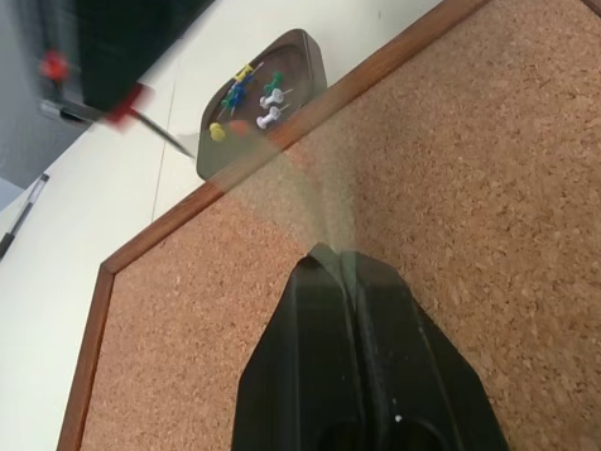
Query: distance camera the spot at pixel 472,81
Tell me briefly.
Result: Maybe 16.9 centimeters.
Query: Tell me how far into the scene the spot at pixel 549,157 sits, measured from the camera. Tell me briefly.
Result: Somewhere near 13.5 centimeters.
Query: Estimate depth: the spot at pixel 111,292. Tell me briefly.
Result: About 27.9 centimeters from the camera.
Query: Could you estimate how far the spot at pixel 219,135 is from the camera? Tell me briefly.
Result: Somewhere near 28.6 centimeters.
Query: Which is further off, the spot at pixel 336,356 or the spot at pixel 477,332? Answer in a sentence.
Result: The spot at pixel 477,332 is farther.
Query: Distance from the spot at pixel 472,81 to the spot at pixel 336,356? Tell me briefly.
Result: 13.5 centimeters or so.
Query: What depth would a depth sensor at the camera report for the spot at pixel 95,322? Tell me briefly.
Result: 26.9 centimeters, roughly.
